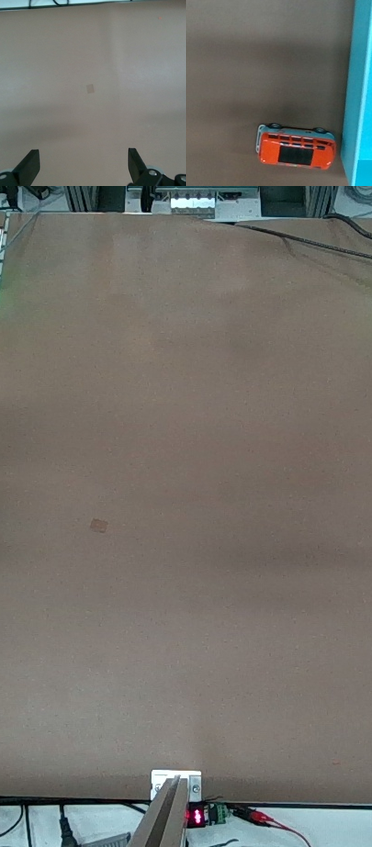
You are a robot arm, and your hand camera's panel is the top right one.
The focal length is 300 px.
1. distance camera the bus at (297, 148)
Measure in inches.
~16.7 in
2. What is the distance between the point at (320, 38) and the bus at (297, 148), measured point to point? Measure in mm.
~166 mm
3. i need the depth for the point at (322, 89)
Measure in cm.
~47.8 cm
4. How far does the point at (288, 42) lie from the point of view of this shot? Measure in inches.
~17.9 in
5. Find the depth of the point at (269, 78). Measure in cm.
~46.8 cm
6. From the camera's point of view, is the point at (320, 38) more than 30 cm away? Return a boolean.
true
